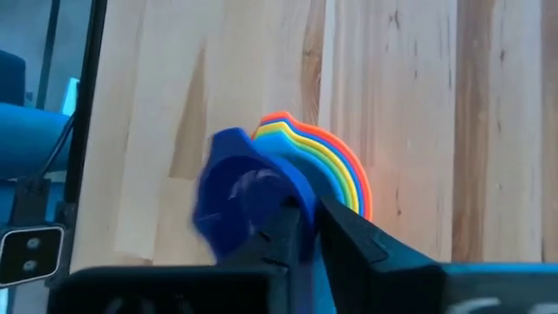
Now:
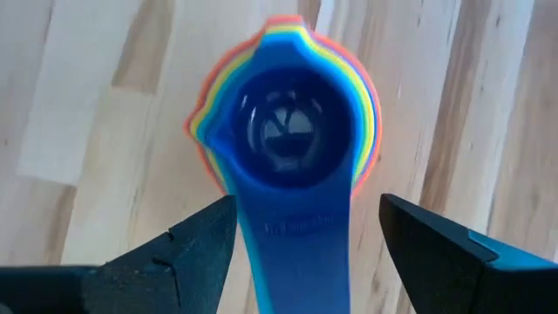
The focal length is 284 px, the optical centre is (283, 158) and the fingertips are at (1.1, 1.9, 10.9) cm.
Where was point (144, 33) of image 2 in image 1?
[187, 133]
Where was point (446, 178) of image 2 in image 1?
[478, 223]
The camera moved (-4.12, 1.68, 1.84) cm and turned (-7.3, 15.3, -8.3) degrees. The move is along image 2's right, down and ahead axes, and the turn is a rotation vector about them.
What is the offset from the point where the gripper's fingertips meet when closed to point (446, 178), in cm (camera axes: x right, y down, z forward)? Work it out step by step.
Same point in image 1: (478, 223)
Lens distortion: small
Corrected for the turn = (478, 223) rotated by (7.3, -15.3, 8.3) degrees = (372, 199)
Disparity in x = 372 - 446 = -74 px
Pixels from centre = 372 - 283 = 89 px
Depth = (focal length · move right - pixels from centre · move ahead) / disparity = (284 · (-4.12) - 89 · 1.84) / (-74) = (-1170.08 - 163.76) / (-74) = -1333.84 / (-74) = 18.0 cm
Right of the camera = (x - centre x) · depth / focal length = (446 - 283) · 18.0 / 284 = 10.3 cm
Down from the camera = (y - centre y) · depth / focal length = (178 - 158) · 18.0 / 284 = 1.3 cm
From the fingertips = (right, down, depth) - fingertips = (10.3, 1.3, 18.0) - (1.1, 1.9, 10.9) = (9.2, -0.6, 7.1) cm
Is that point where the fingertips would close? no
